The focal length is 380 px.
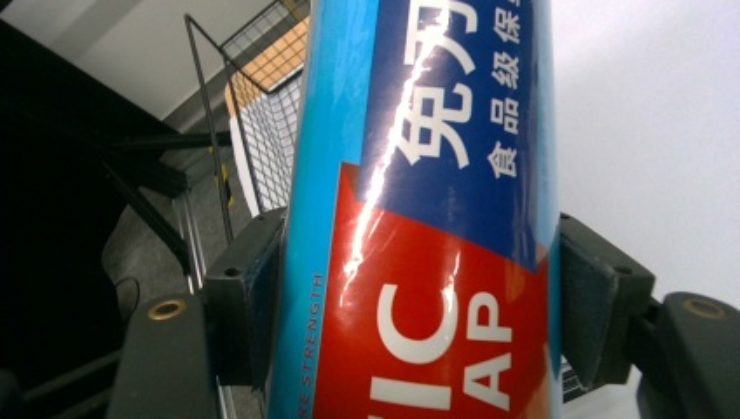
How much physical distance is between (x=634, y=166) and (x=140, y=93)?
1.454 meters

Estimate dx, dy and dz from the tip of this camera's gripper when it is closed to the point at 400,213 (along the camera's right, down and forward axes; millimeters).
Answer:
(-4, -7, -49)

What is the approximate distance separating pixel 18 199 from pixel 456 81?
4.680ft

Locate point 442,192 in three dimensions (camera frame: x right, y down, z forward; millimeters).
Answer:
(12, -3, 64)

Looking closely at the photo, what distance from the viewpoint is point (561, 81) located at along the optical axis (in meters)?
0.284

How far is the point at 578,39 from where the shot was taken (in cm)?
28.9

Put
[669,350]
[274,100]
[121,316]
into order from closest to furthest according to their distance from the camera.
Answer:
[669,350]
[274,100]
[121,316]

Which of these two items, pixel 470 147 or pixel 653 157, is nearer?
pixel 470 147

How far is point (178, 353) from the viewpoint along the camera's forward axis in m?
0.056

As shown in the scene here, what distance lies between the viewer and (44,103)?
107.3cm

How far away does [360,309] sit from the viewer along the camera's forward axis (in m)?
0.063

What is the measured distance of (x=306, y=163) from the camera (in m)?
0.074

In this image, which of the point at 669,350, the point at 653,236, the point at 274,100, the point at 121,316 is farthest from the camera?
the point at 121,316

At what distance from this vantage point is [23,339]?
96.6cm

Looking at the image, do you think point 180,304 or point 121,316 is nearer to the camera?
point 180,304

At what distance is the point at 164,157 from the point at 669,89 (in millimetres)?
1506

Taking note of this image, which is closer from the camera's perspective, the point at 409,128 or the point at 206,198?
the point at 409,128

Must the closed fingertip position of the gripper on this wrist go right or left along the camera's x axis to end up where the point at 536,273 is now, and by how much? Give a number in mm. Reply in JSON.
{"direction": "right", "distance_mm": 21}

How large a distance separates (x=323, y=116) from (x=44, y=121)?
4.400 ft

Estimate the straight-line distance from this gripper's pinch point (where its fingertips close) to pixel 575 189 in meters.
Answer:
0.192

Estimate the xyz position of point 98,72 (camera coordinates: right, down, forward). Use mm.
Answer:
(-852, -430, 1177)

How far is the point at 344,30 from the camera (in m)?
0.074

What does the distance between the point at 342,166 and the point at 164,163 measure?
61.24 inches

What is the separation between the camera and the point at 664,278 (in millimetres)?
217

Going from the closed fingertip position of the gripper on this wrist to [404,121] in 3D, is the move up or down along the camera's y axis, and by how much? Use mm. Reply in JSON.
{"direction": "up", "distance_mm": 23}

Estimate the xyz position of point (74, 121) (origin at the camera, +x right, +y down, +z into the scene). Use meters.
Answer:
(-0.893, -0.267, 1.133)

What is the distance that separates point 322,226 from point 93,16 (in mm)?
1381
